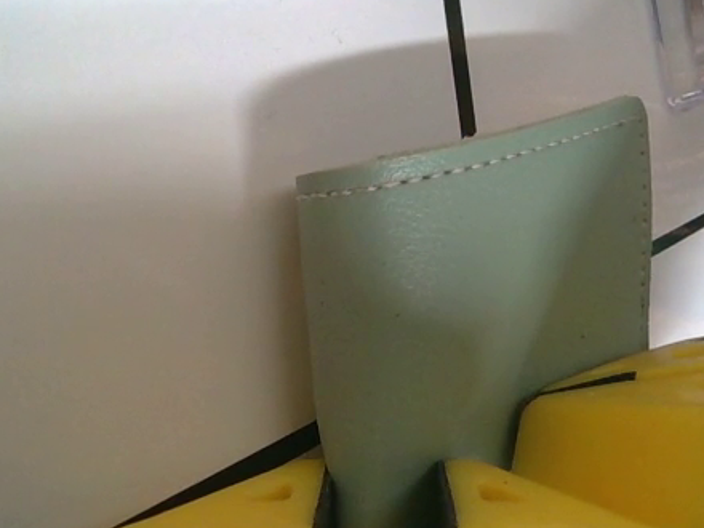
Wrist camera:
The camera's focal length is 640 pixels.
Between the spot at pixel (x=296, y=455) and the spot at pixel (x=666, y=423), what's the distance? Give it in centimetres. 5.1
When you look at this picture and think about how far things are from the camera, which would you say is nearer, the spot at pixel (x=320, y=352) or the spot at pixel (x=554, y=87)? spot at pixel (x=320, y=352)
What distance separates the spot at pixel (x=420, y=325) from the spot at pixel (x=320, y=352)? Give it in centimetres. 1.4
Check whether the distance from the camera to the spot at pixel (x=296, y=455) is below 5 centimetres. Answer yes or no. No.
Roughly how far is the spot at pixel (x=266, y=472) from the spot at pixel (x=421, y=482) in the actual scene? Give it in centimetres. 2.2
